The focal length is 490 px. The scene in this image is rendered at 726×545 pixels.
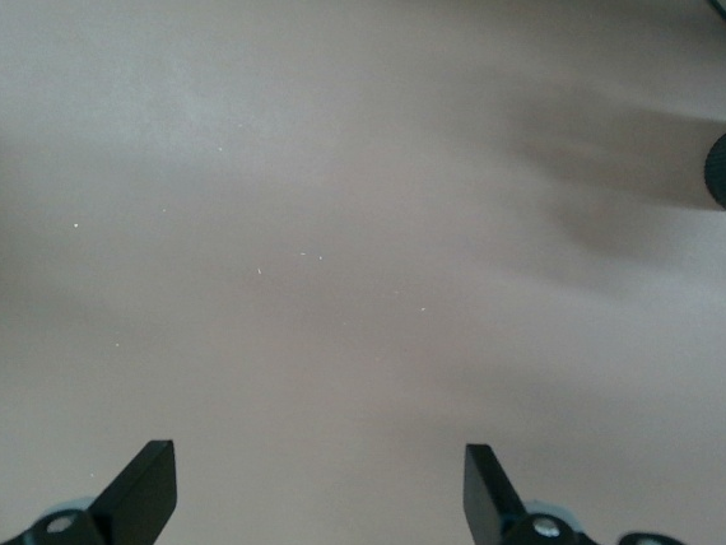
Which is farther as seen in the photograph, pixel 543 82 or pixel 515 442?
pixel 515 442

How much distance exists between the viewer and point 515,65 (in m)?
0.539

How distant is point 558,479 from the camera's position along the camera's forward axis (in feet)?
1.942

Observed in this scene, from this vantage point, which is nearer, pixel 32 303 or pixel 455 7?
pixel 455 7

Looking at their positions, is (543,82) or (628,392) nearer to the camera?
(543,82)

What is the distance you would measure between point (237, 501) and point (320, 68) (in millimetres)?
522

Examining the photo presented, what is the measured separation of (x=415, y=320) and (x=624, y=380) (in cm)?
25.6

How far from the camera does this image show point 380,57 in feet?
1.772

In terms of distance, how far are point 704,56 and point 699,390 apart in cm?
37.6

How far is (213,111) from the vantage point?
1.799ft

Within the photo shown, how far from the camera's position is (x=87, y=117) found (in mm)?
551

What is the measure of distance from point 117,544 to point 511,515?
0.304 feet

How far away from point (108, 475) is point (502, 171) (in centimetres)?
59.7

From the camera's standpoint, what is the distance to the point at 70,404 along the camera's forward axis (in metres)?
0.589

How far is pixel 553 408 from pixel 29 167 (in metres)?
0.671

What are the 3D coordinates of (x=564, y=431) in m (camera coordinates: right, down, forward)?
(0.240, 0.189, 0.585)

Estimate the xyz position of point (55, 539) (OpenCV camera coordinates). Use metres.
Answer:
(-0.064, 0.055, 0.100)

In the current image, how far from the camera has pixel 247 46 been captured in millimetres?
540

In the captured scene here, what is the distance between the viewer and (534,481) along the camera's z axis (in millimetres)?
593

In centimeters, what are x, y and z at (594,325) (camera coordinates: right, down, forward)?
(26.7, 6.1, 57.0)

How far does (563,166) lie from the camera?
1.806ft
